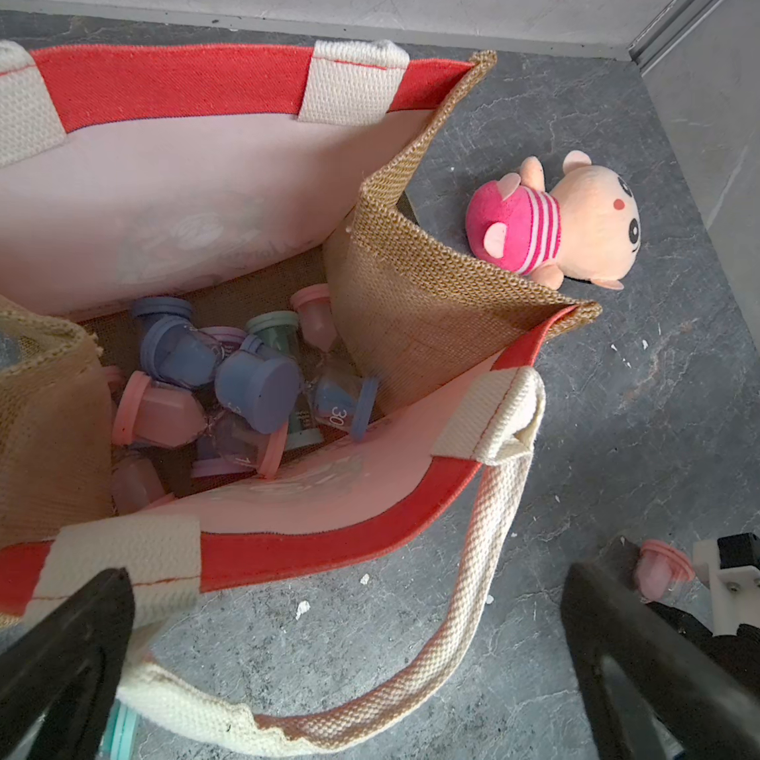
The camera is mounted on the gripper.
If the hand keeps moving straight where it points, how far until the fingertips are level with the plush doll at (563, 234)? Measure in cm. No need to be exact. The plush doll at (563, 234) is 36 centimetres ahead.
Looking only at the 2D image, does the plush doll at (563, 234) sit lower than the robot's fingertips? No.
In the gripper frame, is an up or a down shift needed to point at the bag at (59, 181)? You'd move up.
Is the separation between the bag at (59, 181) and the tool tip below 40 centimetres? yes
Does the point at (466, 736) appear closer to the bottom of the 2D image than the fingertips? Yes.
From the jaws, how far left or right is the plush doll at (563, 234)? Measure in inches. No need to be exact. About 8 inches to the right.
